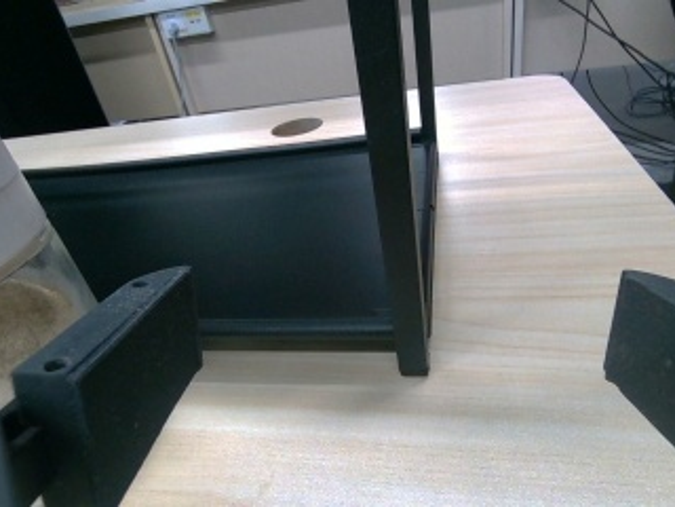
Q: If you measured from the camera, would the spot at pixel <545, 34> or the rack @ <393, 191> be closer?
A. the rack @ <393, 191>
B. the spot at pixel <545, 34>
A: A
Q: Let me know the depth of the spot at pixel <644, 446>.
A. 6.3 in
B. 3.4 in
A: B
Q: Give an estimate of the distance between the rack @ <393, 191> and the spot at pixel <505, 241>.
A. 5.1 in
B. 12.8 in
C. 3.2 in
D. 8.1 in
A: C
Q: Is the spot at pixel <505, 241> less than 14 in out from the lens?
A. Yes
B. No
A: A
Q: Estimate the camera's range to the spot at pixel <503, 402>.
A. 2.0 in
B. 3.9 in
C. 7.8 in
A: B
